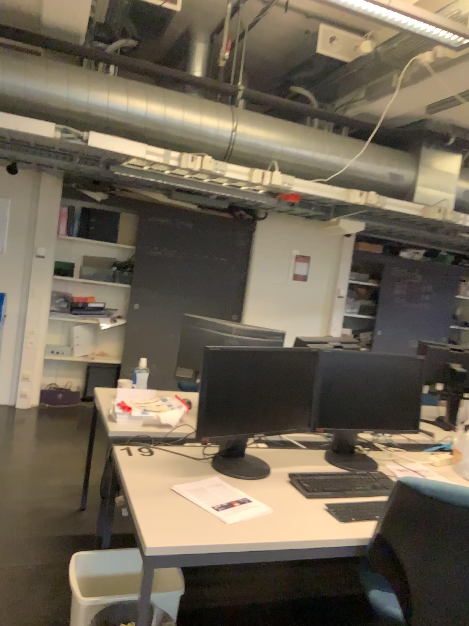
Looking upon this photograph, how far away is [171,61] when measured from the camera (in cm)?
426

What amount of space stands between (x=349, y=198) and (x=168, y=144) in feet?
4.40

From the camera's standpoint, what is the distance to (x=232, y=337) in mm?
2547

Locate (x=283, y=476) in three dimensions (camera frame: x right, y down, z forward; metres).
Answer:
(0.19, 0.66, 2.08)

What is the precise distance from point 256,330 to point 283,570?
4.09 ft

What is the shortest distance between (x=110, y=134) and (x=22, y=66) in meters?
0.67

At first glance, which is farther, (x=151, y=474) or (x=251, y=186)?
(x=251, y=186)

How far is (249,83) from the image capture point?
4.42 metres

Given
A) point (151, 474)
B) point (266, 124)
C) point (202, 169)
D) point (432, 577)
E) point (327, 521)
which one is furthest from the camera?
point (266, 124)

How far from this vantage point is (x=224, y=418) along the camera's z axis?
6.59 ft

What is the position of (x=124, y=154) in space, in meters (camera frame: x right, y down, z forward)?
(-0.67, -0.95, 3.18)

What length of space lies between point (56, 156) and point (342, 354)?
2.37 metres

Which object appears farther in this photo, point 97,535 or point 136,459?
point 97,535

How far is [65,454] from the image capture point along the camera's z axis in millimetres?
3912

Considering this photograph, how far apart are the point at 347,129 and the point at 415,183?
69 cm

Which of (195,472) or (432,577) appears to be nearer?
(432,577)

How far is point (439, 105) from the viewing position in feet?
11.6

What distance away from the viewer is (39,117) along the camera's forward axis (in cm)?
316

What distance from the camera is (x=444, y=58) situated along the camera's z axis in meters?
3.04

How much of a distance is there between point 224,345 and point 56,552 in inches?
56.5

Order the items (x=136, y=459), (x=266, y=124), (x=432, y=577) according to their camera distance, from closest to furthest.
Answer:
(x=432, y=577) → (x=136, y=459) → (x=266, y=124)

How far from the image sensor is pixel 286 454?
236 centimetres

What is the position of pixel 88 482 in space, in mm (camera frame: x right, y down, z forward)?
(-930, 1073, 3311)
